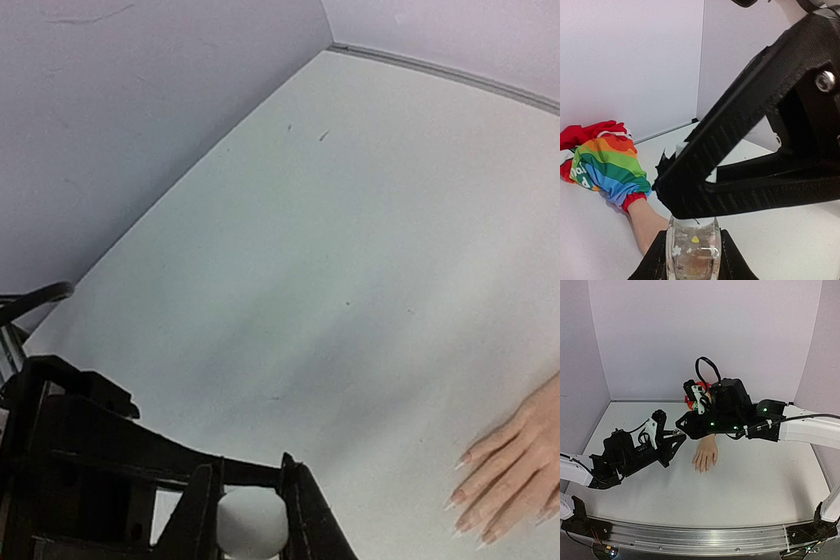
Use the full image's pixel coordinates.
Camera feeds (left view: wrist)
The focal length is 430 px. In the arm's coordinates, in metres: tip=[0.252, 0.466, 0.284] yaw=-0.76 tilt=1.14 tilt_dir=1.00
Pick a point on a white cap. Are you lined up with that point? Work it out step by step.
White cap: at (252, 524)
Where the gripper would land if lowered vertically: (384, 511)
Gap right in the picture: about 0.002 m
Gap up in the picture: about -0.012 m
Picture right, in the arm's axes = (cos(yaw), sin(yaw)) = (cos(-0.76), sin(-0.76)) = (0.725, -0.689)
Picture up, in the arm's axes = (-sin(yaw), cos(yaw)) = (0.689, 0.725)
Move = gap right * picture right + gap up * picture up = 0.002 * (0.725, -0.689) + (-0.012) * (0.689, 0.725) = (-0.007, -0.010) m
Goal = tip + move = (0.252, 0.466) + (-0.007, -0.010) = (0.245, 0.456) m
Distance to move = sqrt((-0.007)^2 + (-0.010)^2) = 0.012 m
Lined up (within 0.02 m)? 0.012 < 0.02, so yes
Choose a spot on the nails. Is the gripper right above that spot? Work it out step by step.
Nails: at (453, 502)
Where the gripper would land if lowered vertically: (384, 511)
Gap right in the picture: about 0.057 m
Gap up in the picture: about -0.002 m
Picture right, in the arm's axes = (cos(yaw), sin(yaw)) = (cos(-0.76), sin(-0.76)) = (0.725, -0.689)
Picture up, in the arm's axes = (-sin(yaw), cos(yaw)) = (0.689, 0.725)
Move = gap right * picture right + gap up * picture up = 0.057 * (0.725, -0.689) + (-0.002) * (0.689, 0.725) = (0.040, -0.041) m
Goal = tip + move = (0.252, 0.466) + (0.040, -0.041) = (0.292, 0.425) m
Distance to move = sqrt(0.040^2 + (-0.041)^2) = 0.057 m
Lined up (within 0.02 m)? 0.057 >= 0.02, so no
